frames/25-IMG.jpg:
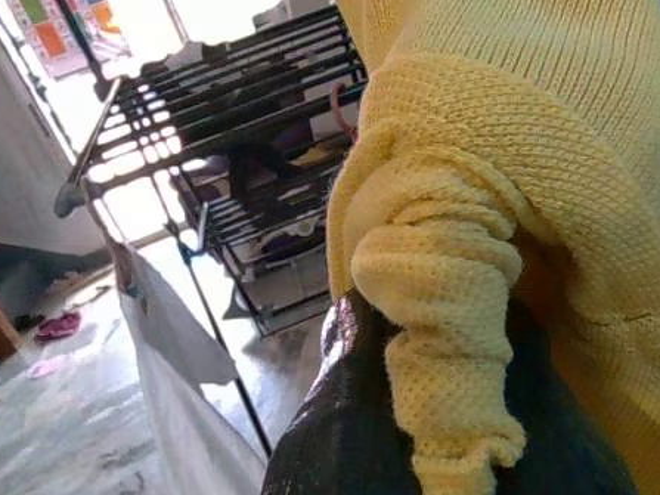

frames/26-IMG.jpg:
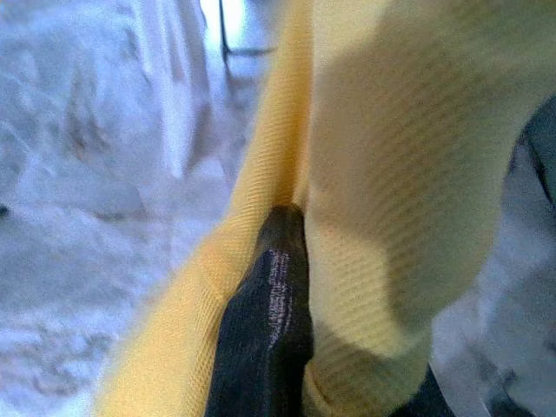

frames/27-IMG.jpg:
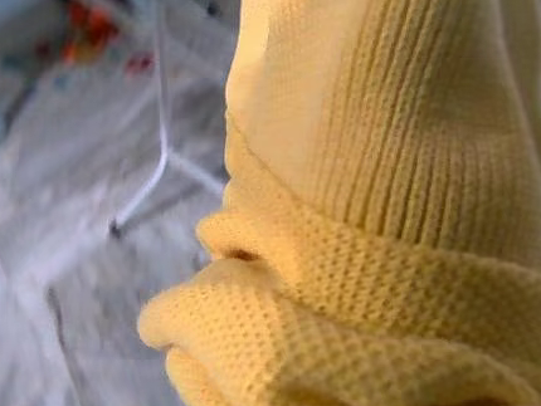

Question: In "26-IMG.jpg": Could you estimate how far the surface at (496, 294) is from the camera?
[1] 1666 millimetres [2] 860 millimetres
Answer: 2

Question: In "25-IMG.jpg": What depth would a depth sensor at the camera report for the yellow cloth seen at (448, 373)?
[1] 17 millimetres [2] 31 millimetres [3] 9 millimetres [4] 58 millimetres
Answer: 4

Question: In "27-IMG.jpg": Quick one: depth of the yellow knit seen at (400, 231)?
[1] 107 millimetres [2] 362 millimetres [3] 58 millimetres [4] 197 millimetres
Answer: 3

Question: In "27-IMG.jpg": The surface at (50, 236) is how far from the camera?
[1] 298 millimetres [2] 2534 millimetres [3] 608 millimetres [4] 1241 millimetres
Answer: 4

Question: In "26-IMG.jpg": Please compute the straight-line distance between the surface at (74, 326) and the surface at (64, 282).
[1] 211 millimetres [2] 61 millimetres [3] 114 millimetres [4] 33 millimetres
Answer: 3

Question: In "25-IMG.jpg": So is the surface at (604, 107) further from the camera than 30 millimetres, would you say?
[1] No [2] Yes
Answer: 2

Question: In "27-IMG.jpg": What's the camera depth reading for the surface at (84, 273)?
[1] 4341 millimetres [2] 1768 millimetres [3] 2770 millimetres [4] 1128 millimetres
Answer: 4

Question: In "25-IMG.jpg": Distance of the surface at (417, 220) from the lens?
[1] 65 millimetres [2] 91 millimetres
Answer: 1

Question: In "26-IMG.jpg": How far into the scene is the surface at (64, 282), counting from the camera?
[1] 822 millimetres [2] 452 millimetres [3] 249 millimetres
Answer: 1

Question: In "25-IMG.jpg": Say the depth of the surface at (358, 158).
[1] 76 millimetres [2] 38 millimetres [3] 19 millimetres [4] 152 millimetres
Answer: 1

